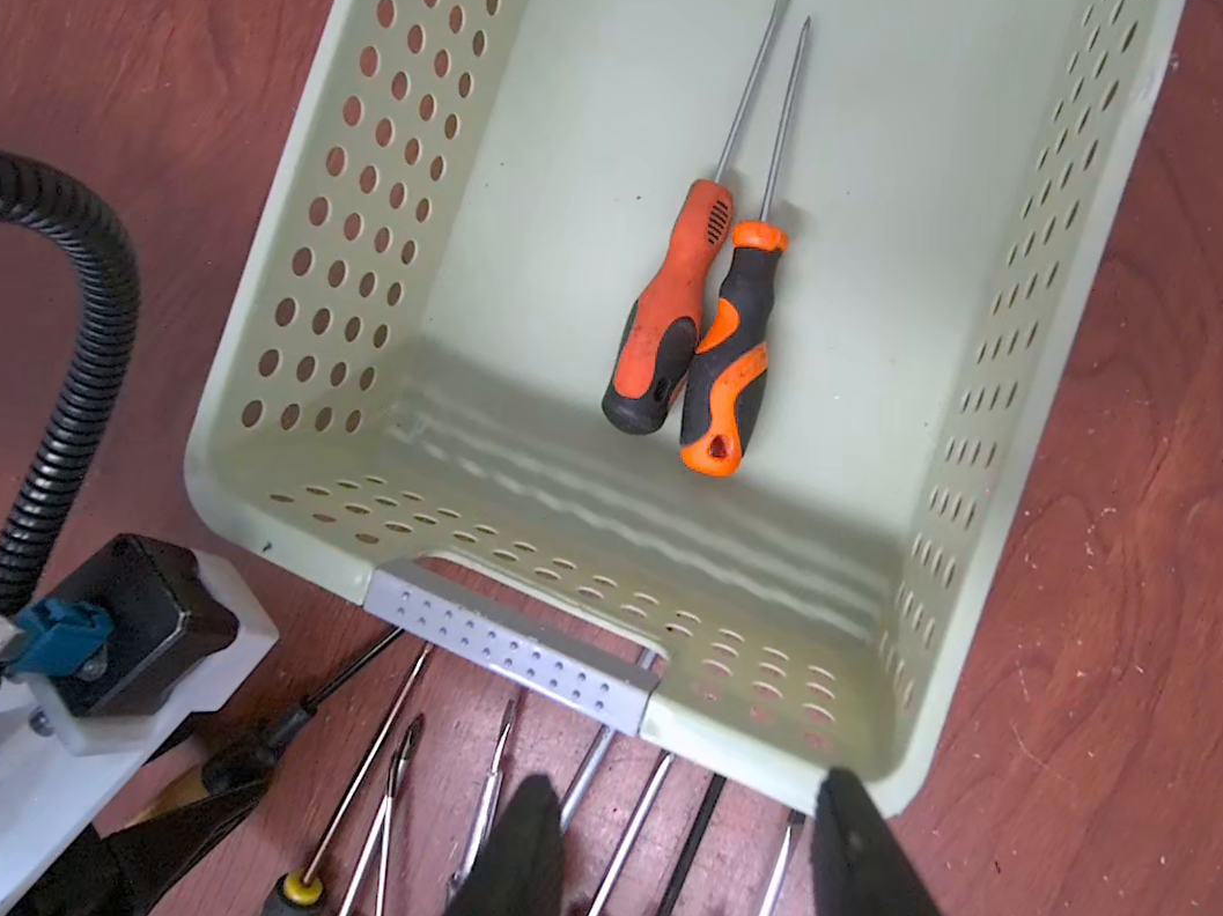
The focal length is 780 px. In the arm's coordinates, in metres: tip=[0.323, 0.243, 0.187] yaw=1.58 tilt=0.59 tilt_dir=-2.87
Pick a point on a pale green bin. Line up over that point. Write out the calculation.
Pale green bin: at (391, 116)
Where the gripper would land: (771, 582)
Offset right in the picture ≈ -0.116 m
Offset up in the picture ≈ 0.144 m
Picture right, in the arm's axes = (cos(yaw), sin(yaw)) = (cos(1.58), sin(1.58)) = (-0.009, 1.000)
Picture up, in the arm's axes = (-sin(yaw), cos(yaw)) = (-1.000, -0.009)
Move = offset right · picture right + offset up · picture up = -0.116 · (-0.009, 1.000) + 0.144 · (-1.000, -0.009) = (-0.143, -0.117) m
Target = tip + move = (0.323, 0.243) + (-0.143, -0.117) = (0.180, 0.126) m
Distance to move = √((-0.143)² + (-0.117)²) = 0.185 m
Already lined up (within 0.02 m)? 0.185 ≥ 0.02, so no
